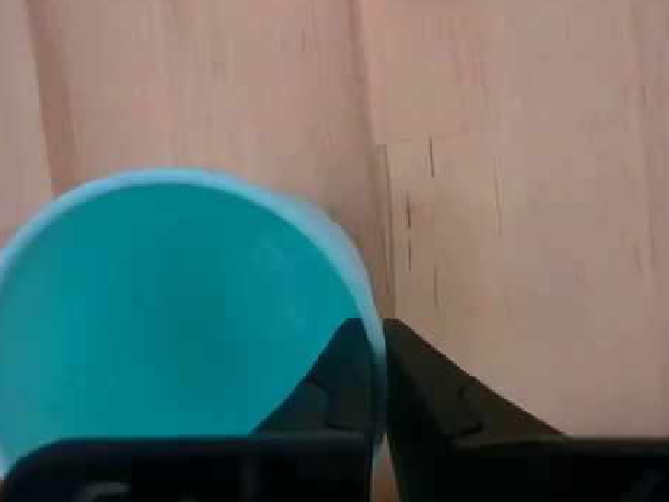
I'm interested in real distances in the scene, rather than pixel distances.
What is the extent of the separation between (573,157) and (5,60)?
23.3 centimetres

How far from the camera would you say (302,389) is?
0.071 m

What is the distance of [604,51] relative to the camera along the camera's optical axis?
0.161m

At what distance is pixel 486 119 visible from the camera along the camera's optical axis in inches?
6.64

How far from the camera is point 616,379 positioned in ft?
0.542

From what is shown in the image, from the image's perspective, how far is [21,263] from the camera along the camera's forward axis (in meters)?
0.100

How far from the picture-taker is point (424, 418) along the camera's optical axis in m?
0.069

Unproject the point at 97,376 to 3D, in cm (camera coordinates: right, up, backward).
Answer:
(-6.1, -3.2, -12.1)

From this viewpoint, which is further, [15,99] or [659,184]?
[15,99]

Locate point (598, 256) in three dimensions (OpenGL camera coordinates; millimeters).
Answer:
(93, -2, -164)

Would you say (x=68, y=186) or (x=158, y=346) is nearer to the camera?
(x=158, y=346)

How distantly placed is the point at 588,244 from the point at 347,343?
11.6 centimetres

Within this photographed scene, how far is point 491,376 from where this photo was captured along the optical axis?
0.567 feet

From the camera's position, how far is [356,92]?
0.176 metres

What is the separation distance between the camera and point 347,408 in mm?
65

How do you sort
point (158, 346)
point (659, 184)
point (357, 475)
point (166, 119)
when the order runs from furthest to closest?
point (166, 119) → point (659, 184) → point (158, 346) → point (357, 475)

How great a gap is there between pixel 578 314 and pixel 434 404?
0.123m

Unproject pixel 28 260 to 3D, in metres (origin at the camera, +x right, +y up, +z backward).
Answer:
(-0.066, -0.002, -0.101)

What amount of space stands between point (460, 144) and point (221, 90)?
95mm

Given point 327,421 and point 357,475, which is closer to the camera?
point 357,475

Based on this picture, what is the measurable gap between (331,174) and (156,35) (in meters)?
0.091

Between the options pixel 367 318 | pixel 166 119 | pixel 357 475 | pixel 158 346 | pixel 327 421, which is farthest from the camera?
pixel 166 119

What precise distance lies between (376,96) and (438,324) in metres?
0.088
